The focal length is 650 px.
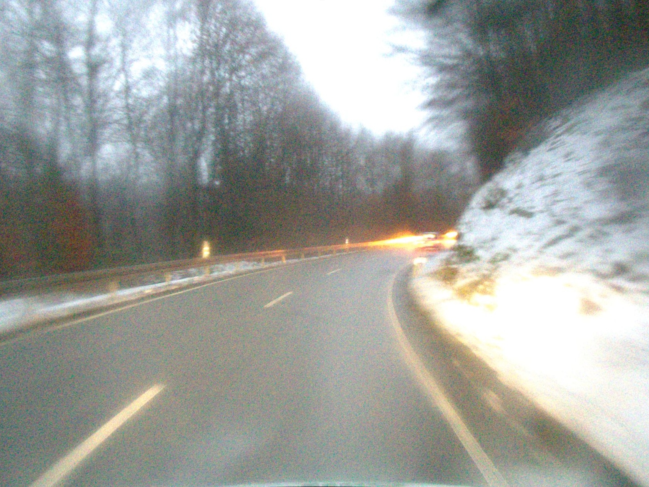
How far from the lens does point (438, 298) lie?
1486 centimetres

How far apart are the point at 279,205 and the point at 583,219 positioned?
39.6 metres

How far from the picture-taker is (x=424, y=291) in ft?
54.9

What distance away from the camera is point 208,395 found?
651 cm

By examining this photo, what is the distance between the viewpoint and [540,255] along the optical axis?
11.0 metres

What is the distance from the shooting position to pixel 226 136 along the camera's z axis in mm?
35997

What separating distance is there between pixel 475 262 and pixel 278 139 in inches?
1010

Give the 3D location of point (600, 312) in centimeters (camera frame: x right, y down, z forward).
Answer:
(405, 96, 963)

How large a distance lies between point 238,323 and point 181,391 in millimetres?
5122

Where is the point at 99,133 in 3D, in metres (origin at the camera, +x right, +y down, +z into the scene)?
(-10.52, -4.90, 30.44)

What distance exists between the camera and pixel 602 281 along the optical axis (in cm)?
1008

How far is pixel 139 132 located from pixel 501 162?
53.6ft

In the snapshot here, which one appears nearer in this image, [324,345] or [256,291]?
[324,345]

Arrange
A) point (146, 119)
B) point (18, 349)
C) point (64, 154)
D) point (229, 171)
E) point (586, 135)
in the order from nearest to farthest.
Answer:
point (18, 349)
point (586, 135)
point (64, 154)
point (146, 119)
point (229, 171)

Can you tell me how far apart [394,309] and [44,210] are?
45.1 ft

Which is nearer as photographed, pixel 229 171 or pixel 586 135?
pixel 586 135

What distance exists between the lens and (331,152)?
142 feet

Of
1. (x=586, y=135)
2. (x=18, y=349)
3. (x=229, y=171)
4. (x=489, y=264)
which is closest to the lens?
(x=18, y=349)

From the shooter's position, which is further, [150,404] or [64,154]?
[64,154]

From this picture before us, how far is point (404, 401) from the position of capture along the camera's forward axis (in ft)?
21.1

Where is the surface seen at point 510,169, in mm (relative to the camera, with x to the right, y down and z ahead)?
(4514, -1712, 15933)

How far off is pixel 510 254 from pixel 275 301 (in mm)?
6020

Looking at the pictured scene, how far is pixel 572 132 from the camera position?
14.4m
